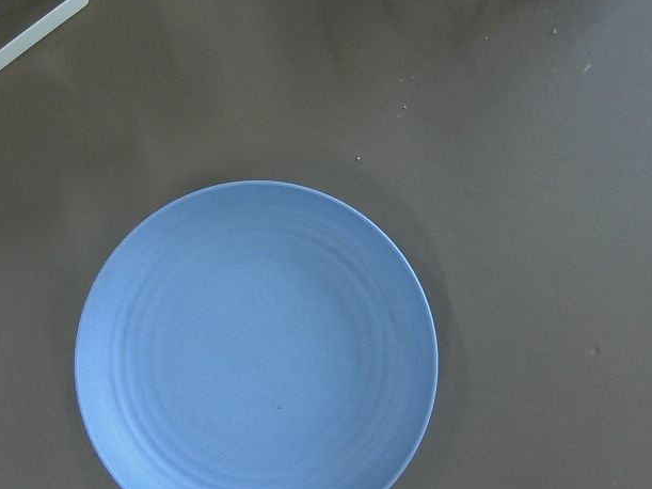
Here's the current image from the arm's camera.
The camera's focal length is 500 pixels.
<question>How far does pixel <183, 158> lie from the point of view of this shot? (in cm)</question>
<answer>34.3 centimeters, roughly.</answer>
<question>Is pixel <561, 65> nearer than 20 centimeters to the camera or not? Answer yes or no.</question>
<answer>No</answer>
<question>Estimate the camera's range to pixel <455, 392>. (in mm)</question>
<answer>333 millimeters or so.</answer>
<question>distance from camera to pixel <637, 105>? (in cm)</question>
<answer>It's 35.0 centimeters away.</answer>
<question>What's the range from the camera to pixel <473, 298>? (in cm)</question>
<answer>Roughly 33.8 centimeters from the viewpoint.</answer>
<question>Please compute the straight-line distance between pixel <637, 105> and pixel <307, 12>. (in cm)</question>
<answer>Approximately 24.1 centimeters.</answer>
